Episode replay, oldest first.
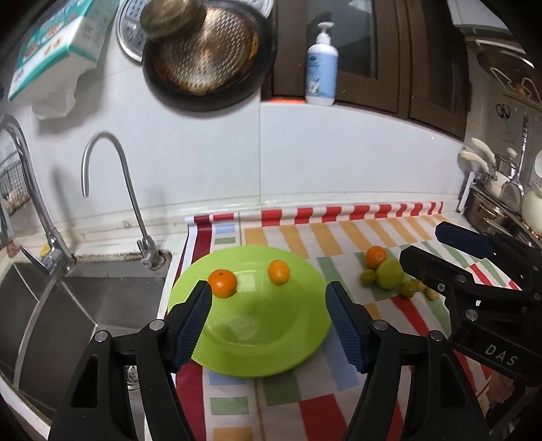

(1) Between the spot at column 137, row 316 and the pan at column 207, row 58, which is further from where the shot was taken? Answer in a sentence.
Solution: Out of the pan at column 207, row 58 and the spot at column 137, row 316, the one further from the camera is the spot at column 137, row 316.
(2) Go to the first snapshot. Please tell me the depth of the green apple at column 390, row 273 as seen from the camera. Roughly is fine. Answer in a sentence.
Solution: The distance between the lens and the green apple at column 390, row 273 is 27 centimetres.
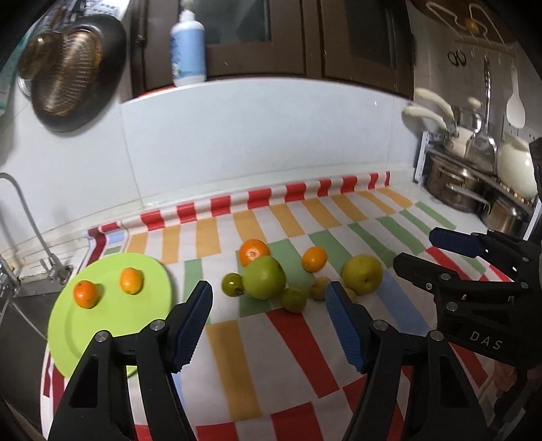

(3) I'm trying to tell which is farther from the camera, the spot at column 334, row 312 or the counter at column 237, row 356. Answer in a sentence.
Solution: Comparing the counter at column 237, row 356 and the spot at column 334, row 312, the more distant object is the counter at column 237, row 356.
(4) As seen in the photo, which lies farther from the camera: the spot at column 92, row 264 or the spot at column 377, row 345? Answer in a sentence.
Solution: Between the spot at column 92, row 264 and the spot at column 377, row 345, the more distant from the lens is the spot at column 92, row 264.
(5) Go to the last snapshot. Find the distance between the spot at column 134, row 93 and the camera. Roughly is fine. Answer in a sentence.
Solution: The distance between the lens and the spot at column 134, row 93 is 28 centimetres.
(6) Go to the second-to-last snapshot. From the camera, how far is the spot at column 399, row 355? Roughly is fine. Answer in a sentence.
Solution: The spot at column 399, row 355 lies at roughly 6 centimetres from the camera.
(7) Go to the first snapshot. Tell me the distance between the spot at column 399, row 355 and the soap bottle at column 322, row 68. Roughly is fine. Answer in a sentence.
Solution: The vector from the spot at column 399, row 355 to the soap bottle at column 322, row 68 has a length of 43 centimetres.
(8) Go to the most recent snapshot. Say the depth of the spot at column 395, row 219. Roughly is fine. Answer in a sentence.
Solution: The spot at column 395, row 219 has a depth from the camera of 36 centimetres.
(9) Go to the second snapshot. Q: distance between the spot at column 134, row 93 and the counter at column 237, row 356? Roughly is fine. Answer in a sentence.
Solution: The Euclidean distance from the spot at column 134, row 93 to the counter at column 237, row 356 measures 47 centimetres.
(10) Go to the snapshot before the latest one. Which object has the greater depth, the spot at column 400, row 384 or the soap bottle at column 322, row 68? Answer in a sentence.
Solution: Measured from the camera, the farther of the spot at column 400, row 384 and the soap bottle at column 322, row 68 is the soap bottle at column 322, row 68.
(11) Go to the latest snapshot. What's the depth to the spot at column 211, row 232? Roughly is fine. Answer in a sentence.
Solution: The estimated depth of the spot at column 211, row 232 from the camera is 35 centimetres.
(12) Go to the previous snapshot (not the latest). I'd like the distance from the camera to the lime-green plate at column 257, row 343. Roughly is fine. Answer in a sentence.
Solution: Seen from the camera, the lime-green plate at column 257, row 343 lies at a depth of 22 centimetres.
